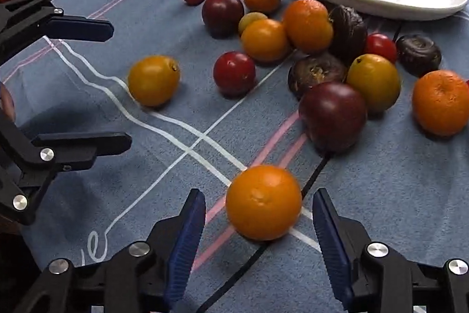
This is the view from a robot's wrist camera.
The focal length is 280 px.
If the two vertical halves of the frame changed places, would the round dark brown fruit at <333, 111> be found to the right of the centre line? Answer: no
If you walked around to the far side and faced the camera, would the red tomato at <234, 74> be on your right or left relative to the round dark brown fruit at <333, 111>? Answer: right
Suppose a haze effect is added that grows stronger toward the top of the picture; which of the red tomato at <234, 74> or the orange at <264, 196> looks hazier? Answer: the red tomato
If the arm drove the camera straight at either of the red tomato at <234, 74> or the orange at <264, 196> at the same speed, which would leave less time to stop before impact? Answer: the orange
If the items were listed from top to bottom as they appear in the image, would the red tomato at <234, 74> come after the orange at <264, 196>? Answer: no
